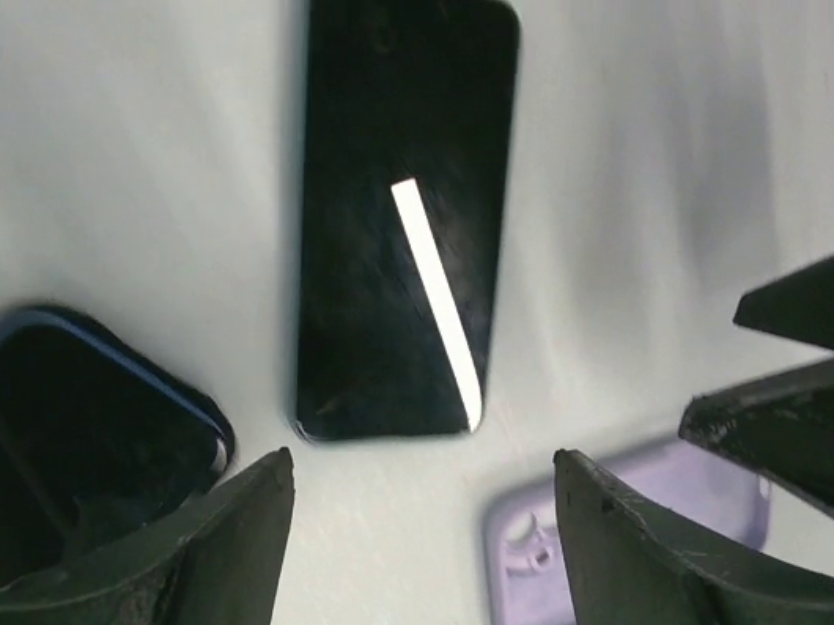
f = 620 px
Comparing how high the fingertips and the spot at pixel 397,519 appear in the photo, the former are higher.
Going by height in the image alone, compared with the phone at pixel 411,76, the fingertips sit lower.
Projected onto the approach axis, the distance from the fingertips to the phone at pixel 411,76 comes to 107 mm.
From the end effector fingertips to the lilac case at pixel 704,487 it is 188 mm.
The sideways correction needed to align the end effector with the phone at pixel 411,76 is 2 mm to the left.
